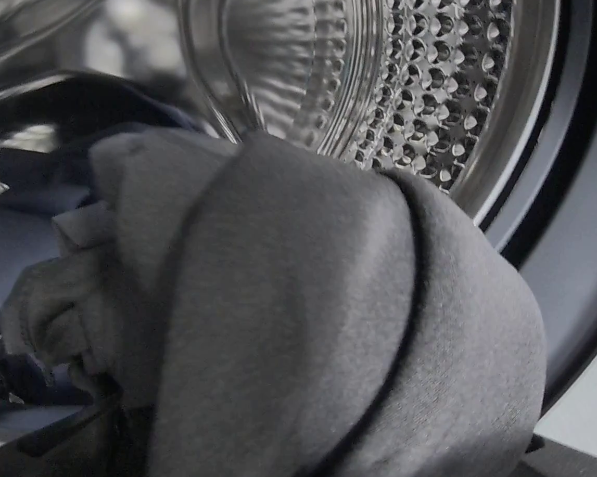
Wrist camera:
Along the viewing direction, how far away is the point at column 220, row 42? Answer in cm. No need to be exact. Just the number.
19
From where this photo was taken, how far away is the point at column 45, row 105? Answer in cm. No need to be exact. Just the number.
14
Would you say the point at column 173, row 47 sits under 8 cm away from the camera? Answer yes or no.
no
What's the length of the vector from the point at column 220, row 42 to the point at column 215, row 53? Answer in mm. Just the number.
10
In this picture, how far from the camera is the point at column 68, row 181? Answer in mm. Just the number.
122
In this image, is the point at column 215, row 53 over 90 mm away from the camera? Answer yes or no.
yes
